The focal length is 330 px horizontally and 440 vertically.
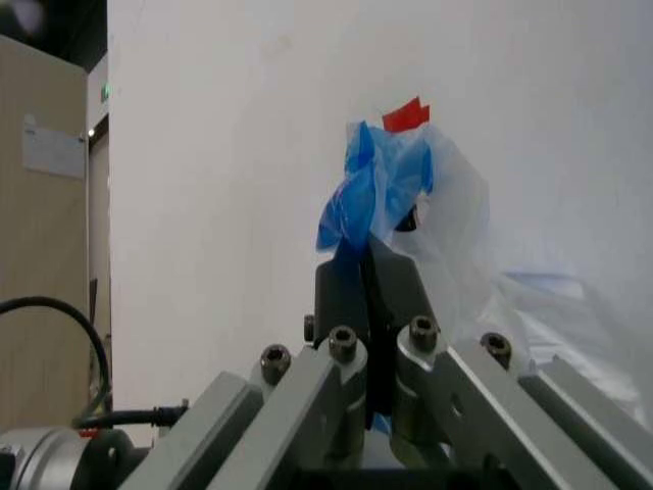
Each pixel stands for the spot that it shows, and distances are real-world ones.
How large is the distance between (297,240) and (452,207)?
0.227m

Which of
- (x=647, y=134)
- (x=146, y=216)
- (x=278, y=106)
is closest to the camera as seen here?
(x=647, y=134)

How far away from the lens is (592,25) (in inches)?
12.32

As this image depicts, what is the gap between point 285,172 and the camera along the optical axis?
0.524 metres

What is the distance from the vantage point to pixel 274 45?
551 millimetres

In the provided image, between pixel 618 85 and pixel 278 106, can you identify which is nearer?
pixel 618 85

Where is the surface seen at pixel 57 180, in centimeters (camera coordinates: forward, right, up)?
(185.1, -148.5, 28.3)

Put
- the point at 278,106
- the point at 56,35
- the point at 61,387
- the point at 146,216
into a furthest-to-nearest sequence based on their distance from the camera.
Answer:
1. the point at 56,35
2. the point at 61,387
3. the point at 146,216
4. the point at 278,106

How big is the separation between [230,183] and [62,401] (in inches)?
69.21

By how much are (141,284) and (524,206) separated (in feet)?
2.434

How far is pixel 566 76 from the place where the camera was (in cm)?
32.2

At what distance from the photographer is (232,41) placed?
0.612 m

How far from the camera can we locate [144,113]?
77.2 cm

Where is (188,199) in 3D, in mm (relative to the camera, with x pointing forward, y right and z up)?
(662, -267, 72)

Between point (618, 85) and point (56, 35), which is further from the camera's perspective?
point (56, 35)

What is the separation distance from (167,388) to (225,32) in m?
0.540

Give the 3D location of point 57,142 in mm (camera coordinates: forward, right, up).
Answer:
(1882, -1510, 450)

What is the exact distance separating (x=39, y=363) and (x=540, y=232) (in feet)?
7.046

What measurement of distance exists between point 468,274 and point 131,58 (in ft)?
2.883

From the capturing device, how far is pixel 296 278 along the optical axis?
502 millimetres

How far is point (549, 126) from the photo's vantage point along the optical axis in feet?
1.075

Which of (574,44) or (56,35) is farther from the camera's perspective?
(56,35)

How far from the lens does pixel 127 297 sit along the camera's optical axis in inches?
30.47
